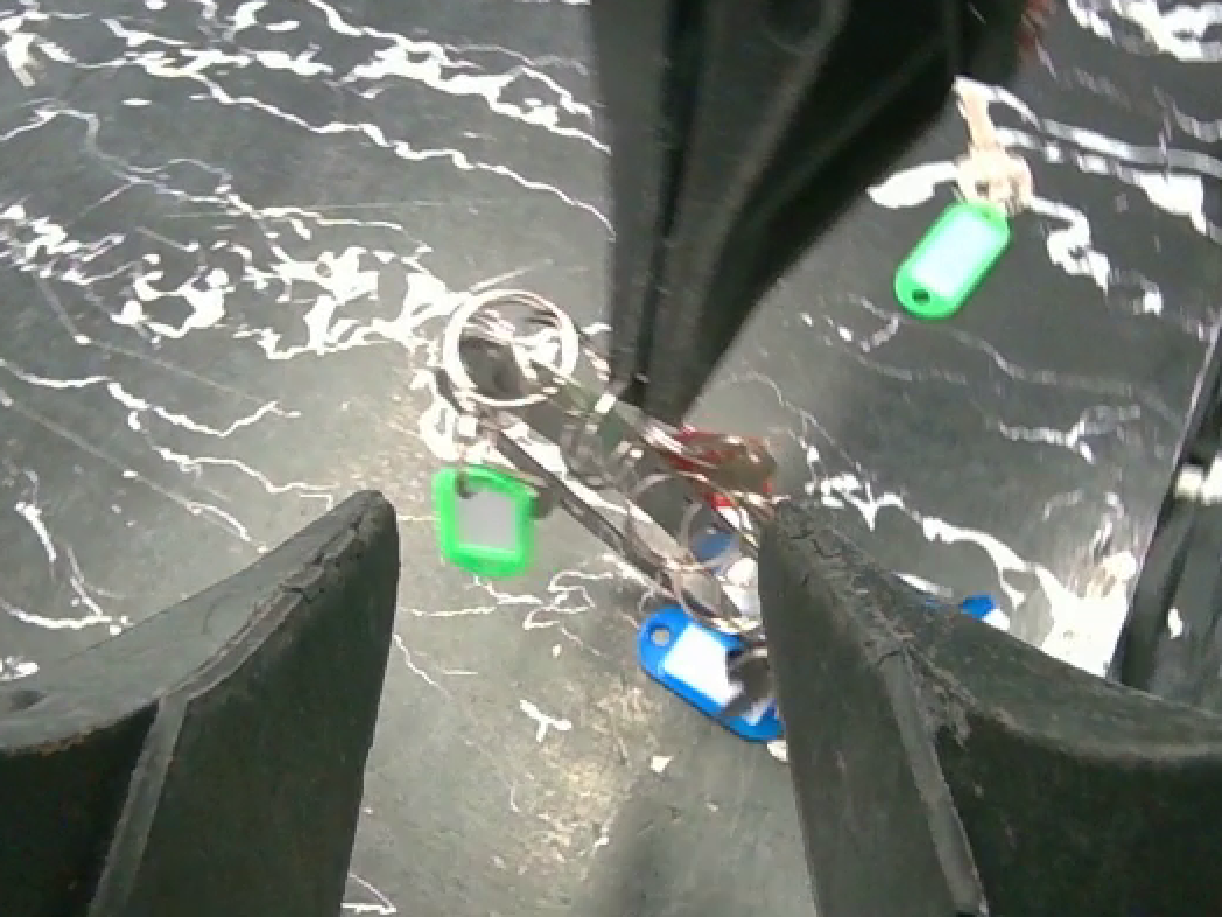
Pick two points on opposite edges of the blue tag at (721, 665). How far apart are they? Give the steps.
Real span ≈ 2.2 cm
Edge pixels: (694, 706), (739, 641)
Apparent span = sqrt((739 - 694)^2 + (706 - 641)^2) = 79 px
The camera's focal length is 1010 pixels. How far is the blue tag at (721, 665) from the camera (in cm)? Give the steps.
Distance from the camera = focal length * real span / apparent span = 1010 * 2.2 / 79 = 28.1 cm
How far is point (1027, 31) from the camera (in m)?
0.160
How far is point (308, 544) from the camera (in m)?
0.116
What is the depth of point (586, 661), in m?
0.291
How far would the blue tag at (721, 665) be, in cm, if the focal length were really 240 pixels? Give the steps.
Distance from the camera = focal length * real span / apparent span = 240 * 2.2 / 79 = 6.7 cm
